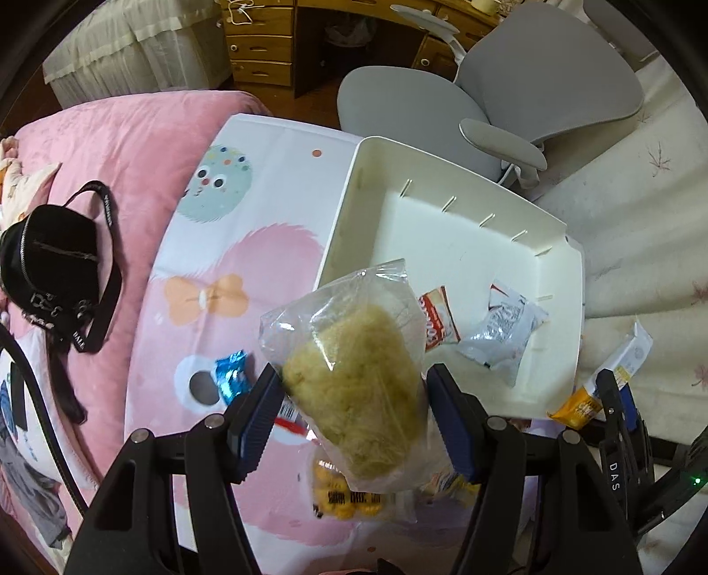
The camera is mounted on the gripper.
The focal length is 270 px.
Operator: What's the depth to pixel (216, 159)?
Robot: 29.9 centimeters
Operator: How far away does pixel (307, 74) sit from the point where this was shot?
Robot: 98.6 centimeters
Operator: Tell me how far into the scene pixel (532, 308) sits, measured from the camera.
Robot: 28.4 centimeters
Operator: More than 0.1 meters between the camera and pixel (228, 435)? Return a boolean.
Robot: false
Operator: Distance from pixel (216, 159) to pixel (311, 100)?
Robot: 111.8 centimeters
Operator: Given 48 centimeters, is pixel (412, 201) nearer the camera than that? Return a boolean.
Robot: true
